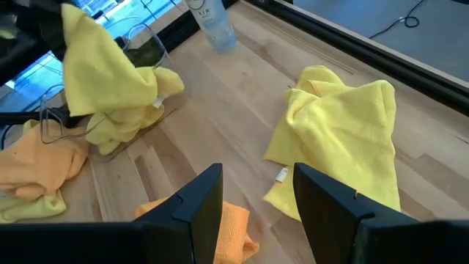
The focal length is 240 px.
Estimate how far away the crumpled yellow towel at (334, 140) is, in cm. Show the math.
True size ≈ 15.6 cm
Edge pixels: (269, 144), (391, 138)
Size in pixels = √((391 - 269)² + (144 - 138)²) = 122 px
Distance from the camera = focal length · true size / size in pixels = 240 · 15.6 / 122 = 30.7 cm
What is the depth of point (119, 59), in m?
0.36
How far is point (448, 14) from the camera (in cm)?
139.2
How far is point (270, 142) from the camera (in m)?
0.36
